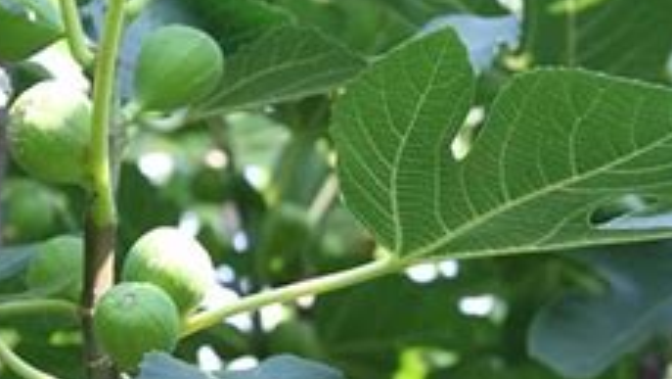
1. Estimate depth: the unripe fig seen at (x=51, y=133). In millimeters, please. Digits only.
1383
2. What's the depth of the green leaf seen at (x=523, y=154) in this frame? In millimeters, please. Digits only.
1392
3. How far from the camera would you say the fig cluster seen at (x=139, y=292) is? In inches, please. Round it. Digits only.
54
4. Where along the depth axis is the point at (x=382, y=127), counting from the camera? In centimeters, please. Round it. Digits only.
141
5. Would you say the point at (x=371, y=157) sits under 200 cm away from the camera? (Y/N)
Y
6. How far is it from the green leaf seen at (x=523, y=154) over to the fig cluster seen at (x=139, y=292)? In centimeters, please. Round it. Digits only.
16
